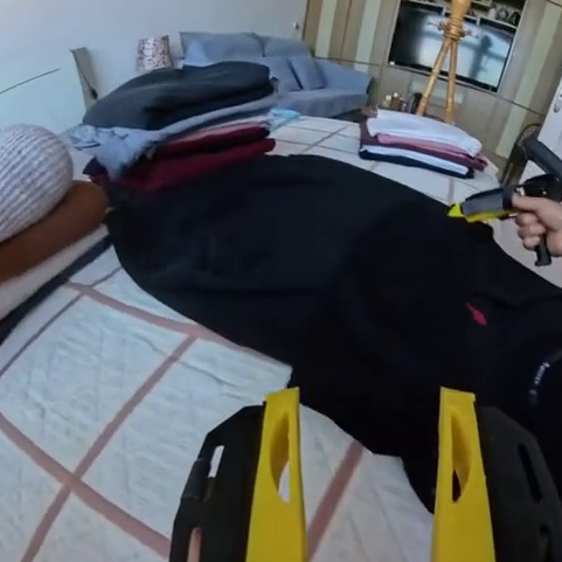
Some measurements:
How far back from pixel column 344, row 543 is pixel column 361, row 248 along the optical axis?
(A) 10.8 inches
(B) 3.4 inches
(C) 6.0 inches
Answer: (A)
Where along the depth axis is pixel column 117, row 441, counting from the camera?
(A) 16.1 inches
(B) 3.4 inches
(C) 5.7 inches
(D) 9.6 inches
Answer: (D)
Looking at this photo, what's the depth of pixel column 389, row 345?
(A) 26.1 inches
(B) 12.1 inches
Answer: (B)
